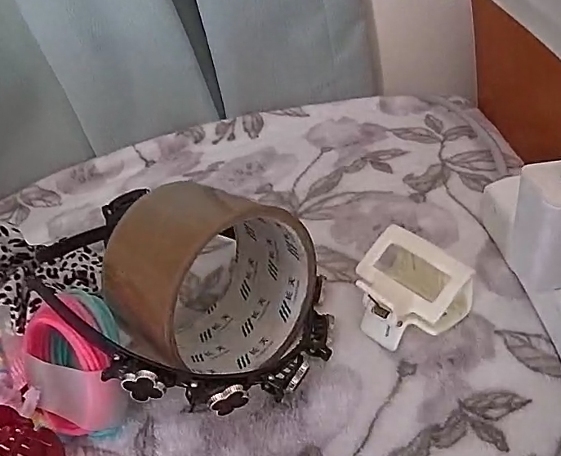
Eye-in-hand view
Please determine how far apart the black flower headband near x=227, y=388 and the spot at x=304, y=60 are.
1. 28.5 centimeters
2. 16.7 centimeters
1
Depth to the spot at x=306, y=57, please.
1. 72.8 centimeters
2. 10.9 centimeters
3. 20.5 centimeters
4. 38.6 centimeters
4
How far from the camera would you say the spot at x=299, y=158 is?
1. 36.2 centimeters
2. 75.9 centimeters
1
